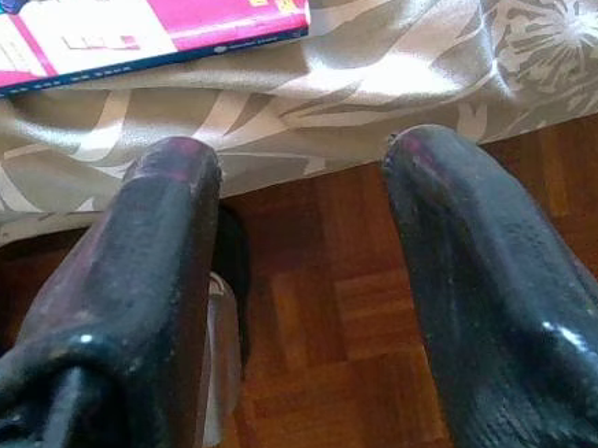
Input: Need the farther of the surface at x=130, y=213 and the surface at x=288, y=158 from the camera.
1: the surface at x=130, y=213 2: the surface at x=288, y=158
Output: 2: the surface at x=288, y=158
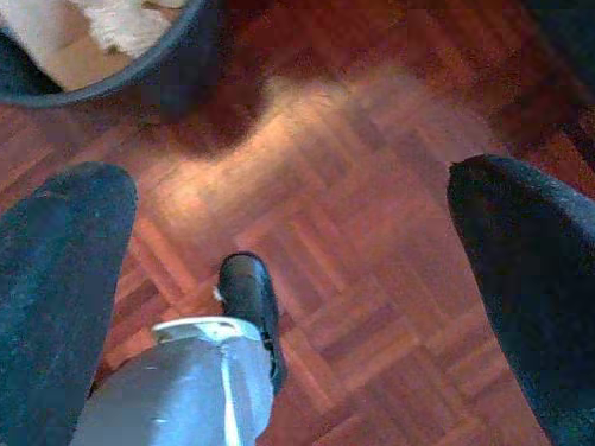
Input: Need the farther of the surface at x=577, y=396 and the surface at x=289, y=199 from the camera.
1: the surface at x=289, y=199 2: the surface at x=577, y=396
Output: 1: the surface at x=289, y=199
